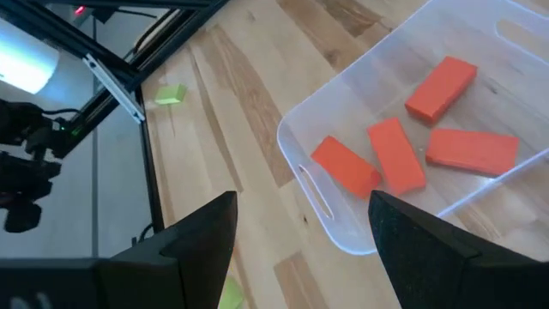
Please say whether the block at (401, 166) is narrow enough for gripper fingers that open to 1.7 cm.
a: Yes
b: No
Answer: b: No
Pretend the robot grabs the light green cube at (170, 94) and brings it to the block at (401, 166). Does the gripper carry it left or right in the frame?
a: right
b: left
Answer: a: right
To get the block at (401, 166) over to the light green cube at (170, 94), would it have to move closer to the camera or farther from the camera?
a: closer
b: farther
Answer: b: farther
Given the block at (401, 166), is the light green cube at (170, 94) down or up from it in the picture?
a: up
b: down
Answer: a: up
